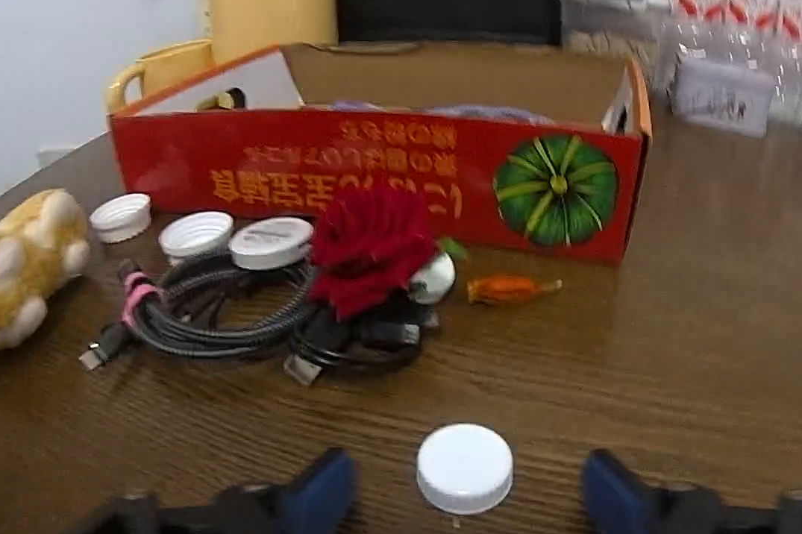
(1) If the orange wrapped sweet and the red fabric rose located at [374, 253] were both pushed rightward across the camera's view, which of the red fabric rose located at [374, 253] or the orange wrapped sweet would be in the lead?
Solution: the orange wrapped sweet
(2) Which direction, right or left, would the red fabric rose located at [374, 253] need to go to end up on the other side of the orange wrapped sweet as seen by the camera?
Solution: right
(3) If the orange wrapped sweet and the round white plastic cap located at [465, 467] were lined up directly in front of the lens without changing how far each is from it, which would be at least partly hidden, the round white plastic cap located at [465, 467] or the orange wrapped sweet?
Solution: the orange wrapped sweet
